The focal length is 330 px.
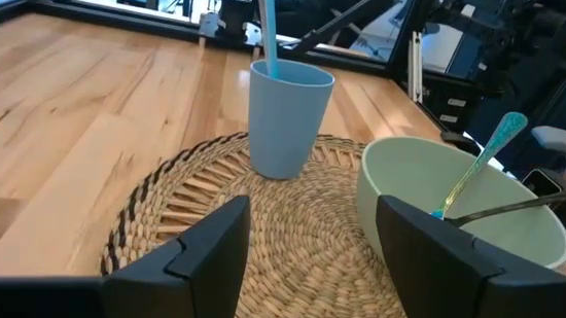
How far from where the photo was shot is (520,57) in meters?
0.730

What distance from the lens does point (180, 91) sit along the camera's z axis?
1.537 ft

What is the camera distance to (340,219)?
12.07 inches

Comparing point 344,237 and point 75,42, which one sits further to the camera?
point 75,42

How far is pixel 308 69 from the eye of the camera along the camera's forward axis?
329 millimetres

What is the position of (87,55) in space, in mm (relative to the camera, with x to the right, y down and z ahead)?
(-298, -159, 504)

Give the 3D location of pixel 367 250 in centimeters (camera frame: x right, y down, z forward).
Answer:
(7.2, 7.7, 28.1)

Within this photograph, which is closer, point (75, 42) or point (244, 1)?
point (75, 42)

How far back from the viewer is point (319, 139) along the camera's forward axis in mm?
425

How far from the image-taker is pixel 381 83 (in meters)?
0.697

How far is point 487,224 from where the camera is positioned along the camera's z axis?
28.3 centimetres

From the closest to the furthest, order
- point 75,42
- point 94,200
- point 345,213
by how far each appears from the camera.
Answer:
point 94,200, point 345,213, point 75,42

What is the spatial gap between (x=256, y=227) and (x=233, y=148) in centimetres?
12.0

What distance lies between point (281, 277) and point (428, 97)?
667mm

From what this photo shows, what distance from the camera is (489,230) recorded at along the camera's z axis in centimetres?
28.0

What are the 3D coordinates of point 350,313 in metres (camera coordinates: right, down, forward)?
(0.046, 0.106, 0.228)

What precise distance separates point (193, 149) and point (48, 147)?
132 mm

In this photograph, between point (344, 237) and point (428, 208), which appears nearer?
point (344, 237)

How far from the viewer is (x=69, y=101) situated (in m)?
0.385

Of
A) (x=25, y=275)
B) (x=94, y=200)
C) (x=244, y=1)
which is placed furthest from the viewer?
(x=244, y=1)

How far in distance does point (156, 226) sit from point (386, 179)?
0.658ft

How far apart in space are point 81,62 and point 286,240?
0.415 m

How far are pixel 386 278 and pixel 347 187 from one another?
0.112m
